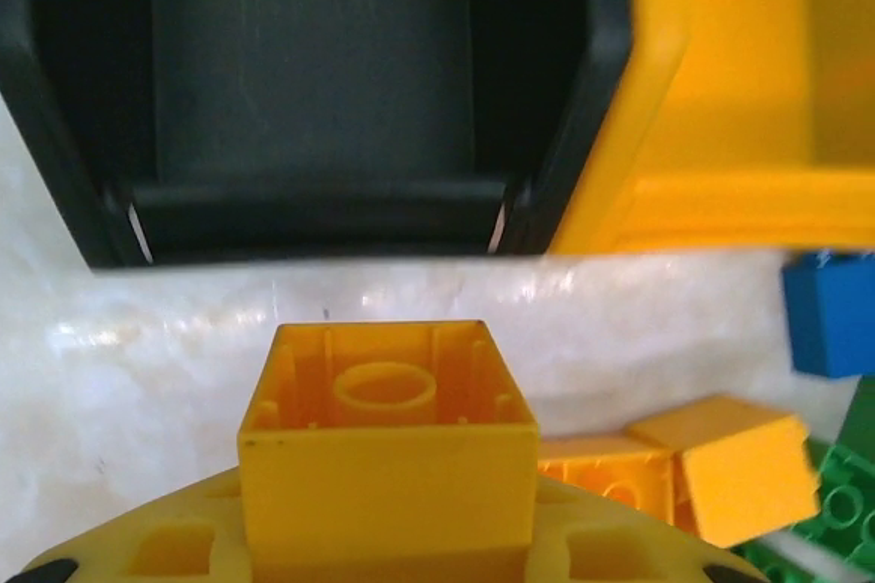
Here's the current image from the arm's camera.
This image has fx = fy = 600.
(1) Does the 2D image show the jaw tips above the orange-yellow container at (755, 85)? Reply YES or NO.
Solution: NO
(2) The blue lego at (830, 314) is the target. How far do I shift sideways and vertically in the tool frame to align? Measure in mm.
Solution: Right: 146 mm; down: 22 mm
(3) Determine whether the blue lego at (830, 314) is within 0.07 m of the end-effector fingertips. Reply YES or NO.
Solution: NO
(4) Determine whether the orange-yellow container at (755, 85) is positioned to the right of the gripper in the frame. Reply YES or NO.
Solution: YES
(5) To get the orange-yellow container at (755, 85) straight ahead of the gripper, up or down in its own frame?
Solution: Up
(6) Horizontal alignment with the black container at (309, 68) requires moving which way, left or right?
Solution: Left
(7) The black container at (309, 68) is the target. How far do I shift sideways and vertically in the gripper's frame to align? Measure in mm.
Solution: Left: 24 mm; up: 51 mm
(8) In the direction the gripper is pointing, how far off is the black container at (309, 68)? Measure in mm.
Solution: 124 mm
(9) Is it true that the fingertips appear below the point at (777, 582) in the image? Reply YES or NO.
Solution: NO
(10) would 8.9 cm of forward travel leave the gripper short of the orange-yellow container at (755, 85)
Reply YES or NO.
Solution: YES
